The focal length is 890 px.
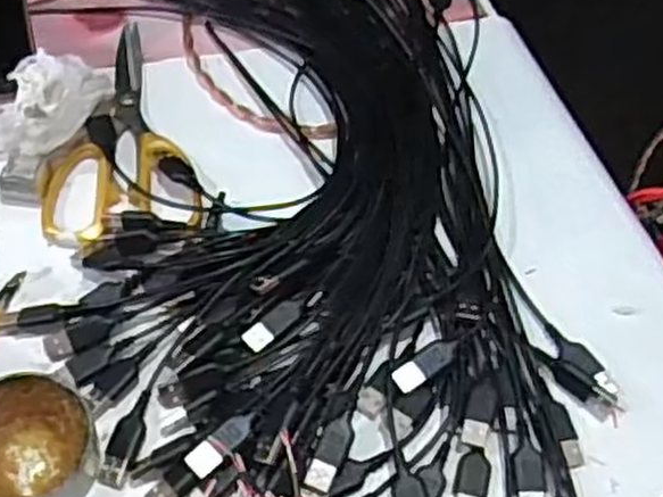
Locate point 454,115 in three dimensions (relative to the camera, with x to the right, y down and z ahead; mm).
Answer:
(76, -83, 559)

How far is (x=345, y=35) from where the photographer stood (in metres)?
0.58

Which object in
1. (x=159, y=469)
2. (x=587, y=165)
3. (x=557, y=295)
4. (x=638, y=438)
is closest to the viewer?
(x=159, y=469)

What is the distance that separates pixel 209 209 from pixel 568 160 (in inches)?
8.76

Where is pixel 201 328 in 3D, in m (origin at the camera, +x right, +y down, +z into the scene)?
(-0.065, 0.040, 0.446)

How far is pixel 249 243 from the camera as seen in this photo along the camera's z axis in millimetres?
471

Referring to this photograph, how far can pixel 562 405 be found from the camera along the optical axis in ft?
1.48

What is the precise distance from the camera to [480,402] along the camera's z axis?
1.447ft

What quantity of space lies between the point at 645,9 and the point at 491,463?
556mm

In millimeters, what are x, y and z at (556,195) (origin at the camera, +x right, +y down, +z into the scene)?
(133, -32, 536)

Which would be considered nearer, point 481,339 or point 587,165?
point 481,339

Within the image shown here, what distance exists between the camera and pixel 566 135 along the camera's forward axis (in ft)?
1.86

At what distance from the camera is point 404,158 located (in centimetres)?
51.2

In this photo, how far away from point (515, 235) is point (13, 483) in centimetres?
30.0

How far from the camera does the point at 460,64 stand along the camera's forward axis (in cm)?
58.8

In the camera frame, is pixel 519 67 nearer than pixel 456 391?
No

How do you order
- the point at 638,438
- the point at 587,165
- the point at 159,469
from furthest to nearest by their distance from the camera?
the point at 587,165 → the point at 638,438 → the point at 159,469

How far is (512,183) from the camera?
537 mm

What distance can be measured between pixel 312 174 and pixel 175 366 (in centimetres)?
14.9

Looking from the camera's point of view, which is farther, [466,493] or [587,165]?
[587,165]

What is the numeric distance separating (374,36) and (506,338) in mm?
227

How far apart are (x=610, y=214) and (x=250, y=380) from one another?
0.790 feet

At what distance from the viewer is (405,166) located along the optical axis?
1.670 ft
